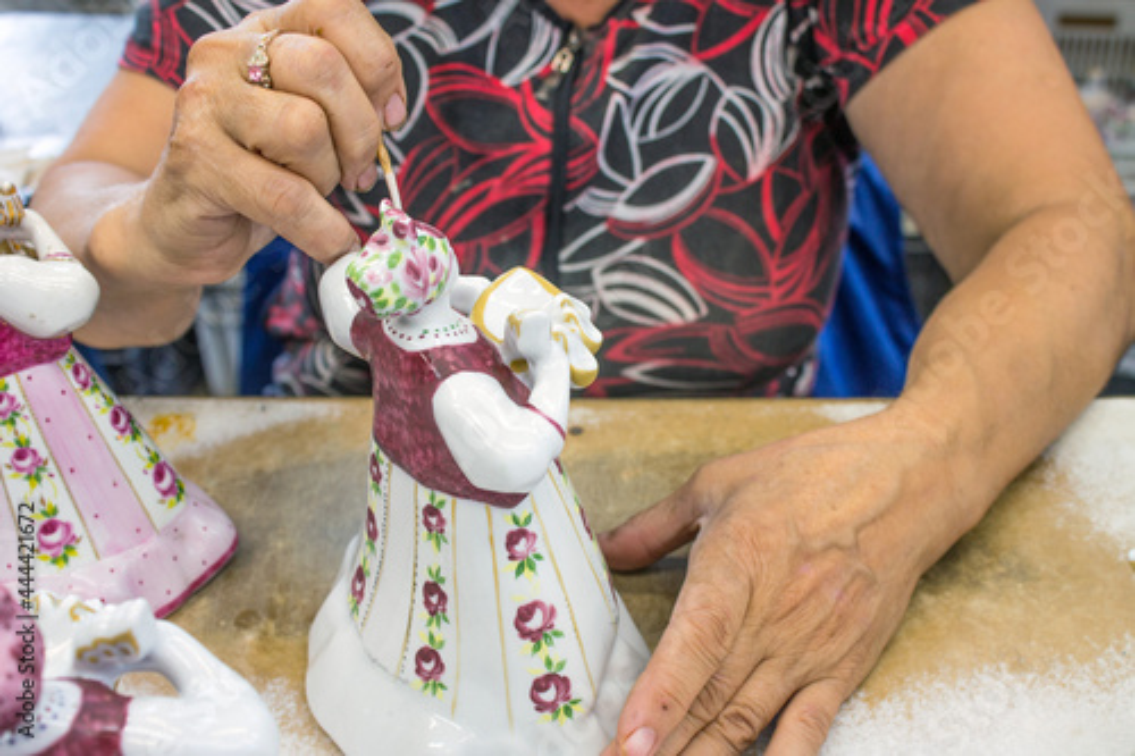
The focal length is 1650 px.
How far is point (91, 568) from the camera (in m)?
0.789
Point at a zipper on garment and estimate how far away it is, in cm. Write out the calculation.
Position in the image: (559, 146)
Endpoints: (552, 282), (573, 28)
Size in the image = √((573 − 552)² + (282 − 28)²) = 255 px
True size ≈ 15.0 cm
Depth = focal length × true size / size in the image = 1650 × 15.0 / 255 = 97.1 cm
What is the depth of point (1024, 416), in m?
0.877
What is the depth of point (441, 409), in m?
0.664
